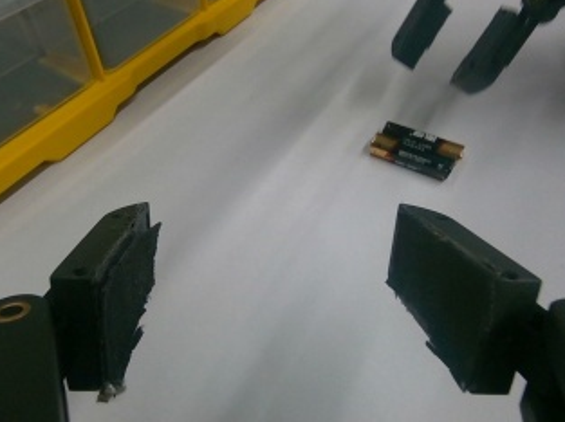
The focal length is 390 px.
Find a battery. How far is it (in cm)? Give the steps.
Position in the image: (408, 146)
Edge pixels: (374, 137), (455, 163)
Size in the image = sqrt((455 - 374)^2 + (163 - 137)^2) = 85 px
True size: about 5.0 cm
Distance from the camera = focal length * true size / size in the image = 390 * 5.0 / 85 = 22.9 cm
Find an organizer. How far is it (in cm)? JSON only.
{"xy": [0, 71], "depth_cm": 21.2}
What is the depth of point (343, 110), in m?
0.29
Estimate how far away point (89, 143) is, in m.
0.27
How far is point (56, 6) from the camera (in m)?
0.22
